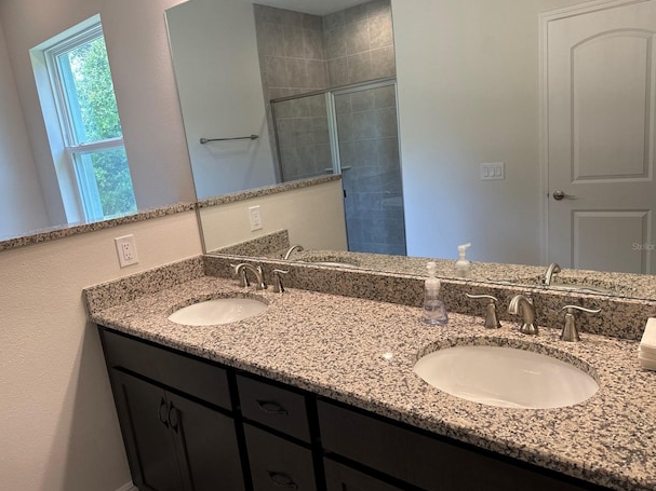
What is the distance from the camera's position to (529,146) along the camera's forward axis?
1.29m

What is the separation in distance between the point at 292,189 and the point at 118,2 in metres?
1.27

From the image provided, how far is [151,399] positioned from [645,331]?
1.50 m

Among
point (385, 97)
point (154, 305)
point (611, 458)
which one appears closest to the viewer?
point (611, 458)

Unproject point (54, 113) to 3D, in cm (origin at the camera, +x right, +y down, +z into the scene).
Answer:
(-185, -89, 330)

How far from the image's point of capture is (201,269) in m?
2.18

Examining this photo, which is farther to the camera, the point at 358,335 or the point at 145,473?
the point at 145,473

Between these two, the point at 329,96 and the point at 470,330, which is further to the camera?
the point at 329,96

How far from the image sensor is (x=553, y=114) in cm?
123

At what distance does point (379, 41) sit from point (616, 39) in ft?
2.16

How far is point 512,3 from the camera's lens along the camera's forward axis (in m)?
1.26

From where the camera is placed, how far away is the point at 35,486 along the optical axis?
5.62 feet

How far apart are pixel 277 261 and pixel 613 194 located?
1200 millimetres

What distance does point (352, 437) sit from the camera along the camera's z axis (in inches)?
42.6

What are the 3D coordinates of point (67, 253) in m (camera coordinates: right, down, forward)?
(-0.94, 0.03, 1.75)

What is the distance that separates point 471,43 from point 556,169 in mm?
410

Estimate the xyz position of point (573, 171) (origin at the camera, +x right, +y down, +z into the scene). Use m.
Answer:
(0.62, -0.19, 1.24)

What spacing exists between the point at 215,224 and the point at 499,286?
1.30 m

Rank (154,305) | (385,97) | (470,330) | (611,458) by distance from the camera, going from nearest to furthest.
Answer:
(611,458), (470,330), (385,97), (154,305)

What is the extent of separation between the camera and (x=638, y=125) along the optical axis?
113cm

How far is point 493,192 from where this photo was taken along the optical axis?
1377 millimetres

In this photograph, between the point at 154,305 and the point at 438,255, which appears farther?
the point at 154,305

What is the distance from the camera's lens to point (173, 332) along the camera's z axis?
5.00 ft
